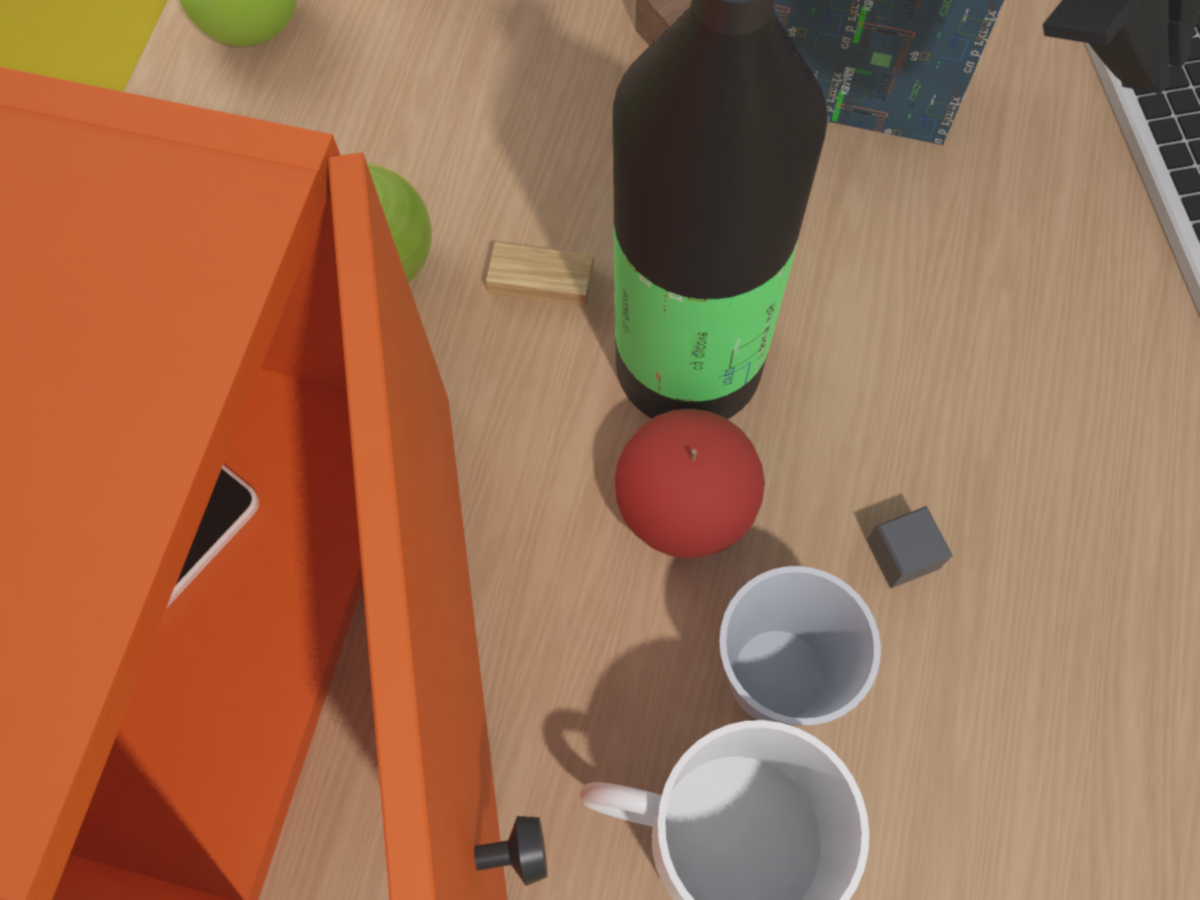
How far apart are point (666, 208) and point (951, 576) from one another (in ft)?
0.95

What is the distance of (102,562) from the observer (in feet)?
1.30

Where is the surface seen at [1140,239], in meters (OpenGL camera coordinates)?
(0.334, 0.130, -0.714)

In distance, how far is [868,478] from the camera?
660 mm

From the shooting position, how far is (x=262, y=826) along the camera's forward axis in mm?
580

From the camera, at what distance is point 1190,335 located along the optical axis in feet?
2.26

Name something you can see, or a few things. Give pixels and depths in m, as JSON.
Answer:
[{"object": "mug", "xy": [751, 818], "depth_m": 0.590}, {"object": "cup", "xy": [799, 646], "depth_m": 0.621}]

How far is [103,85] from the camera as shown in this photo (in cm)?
153.1

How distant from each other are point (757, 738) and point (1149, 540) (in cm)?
27.2

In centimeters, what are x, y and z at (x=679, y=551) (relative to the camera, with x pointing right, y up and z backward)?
(4.2, -5.3, -60.3)

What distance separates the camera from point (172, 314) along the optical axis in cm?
42.9

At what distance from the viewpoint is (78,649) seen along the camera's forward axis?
384mm

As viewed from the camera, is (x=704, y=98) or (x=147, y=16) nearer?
(x=704, y=98)

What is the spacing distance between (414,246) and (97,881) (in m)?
0.36

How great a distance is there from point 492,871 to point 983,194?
1.640ft

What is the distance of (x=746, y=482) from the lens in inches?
23.34

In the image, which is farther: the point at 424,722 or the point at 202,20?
the point at 202,20

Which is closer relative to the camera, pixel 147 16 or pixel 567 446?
pixel 567 446
